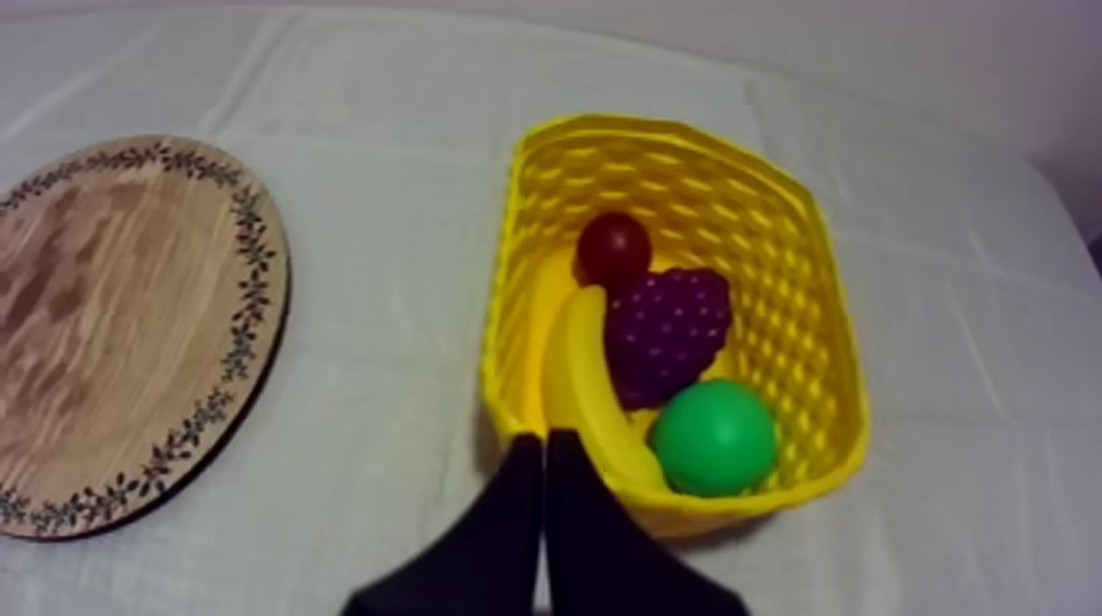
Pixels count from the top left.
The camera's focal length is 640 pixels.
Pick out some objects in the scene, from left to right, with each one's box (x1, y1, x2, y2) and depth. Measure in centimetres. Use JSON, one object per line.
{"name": "round wooden board", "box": [0, 136, 289, 539], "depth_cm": 33.9}
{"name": "yellow plastic basket", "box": [482, 115, 867, 537], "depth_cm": 38.6}
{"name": "yellow toy banana", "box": [541, 285, 666, 490], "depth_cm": 32.1}
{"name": "red ball", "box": [577, 213, 653, 288], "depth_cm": 37.7}
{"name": "purple toy grapes", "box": [605, 269, 731, 410], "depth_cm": 33.7}
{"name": "green ball", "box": [651, 380, 777, 496], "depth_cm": 30.4}

